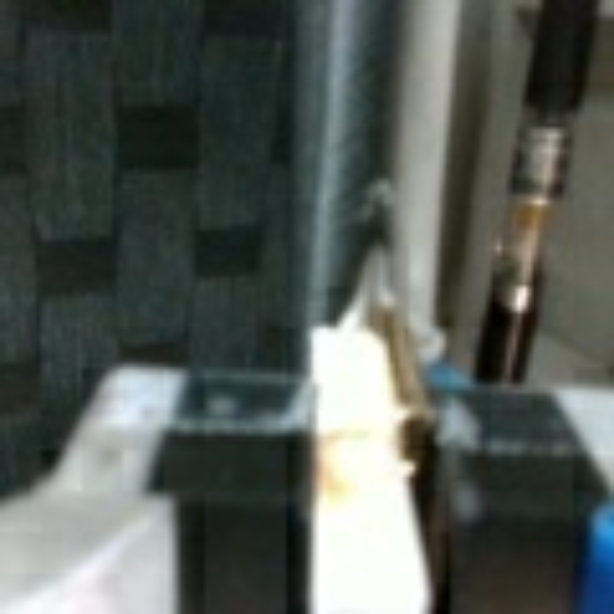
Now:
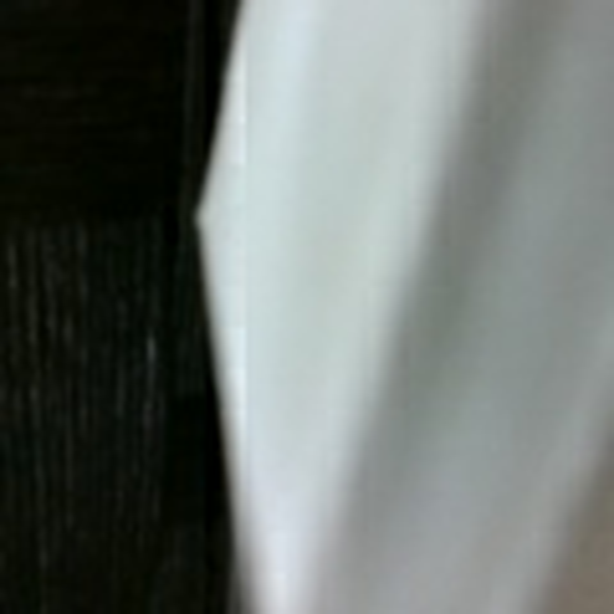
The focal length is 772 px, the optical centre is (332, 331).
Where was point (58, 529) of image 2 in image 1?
out of view
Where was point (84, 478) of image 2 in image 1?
out of view
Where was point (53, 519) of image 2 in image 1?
out of view
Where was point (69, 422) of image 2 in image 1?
out of view
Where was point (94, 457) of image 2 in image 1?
out of view
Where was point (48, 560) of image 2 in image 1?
out of view
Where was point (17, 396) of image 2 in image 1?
out of view
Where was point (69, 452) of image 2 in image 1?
out of view
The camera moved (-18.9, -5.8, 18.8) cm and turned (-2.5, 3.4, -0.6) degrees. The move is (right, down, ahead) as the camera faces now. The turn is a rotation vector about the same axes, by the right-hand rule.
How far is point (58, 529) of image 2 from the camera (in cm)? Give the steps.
Match in image 1: out of view, so can't triangulate
Depth by eye ~ 12.3 cm
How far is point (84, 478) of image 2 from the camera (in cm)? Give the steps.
Match in image 1: out of view, so can't triangulate
Depth by eye ~ 12.1 cm
